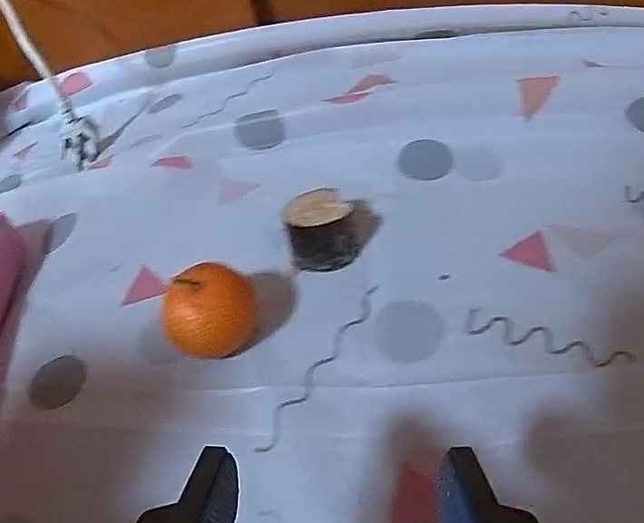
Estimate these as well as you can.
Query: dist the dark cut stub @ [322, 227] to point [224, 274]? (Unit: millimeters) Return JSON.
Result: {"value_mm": 50}
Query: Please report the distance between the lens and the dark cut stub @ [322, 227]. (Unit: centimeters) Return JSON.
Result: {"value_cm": 24.4}
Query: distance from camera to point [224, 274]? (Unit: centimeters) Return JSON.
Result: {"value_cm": 21.9}
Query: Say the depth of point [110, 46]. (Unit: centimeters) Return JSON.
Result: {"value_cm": 45.5}
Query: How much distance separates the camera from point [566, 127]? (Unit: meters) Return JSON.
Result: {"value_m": 0.293}
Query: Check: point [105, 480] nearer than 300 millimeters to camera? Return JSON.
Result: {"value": true}
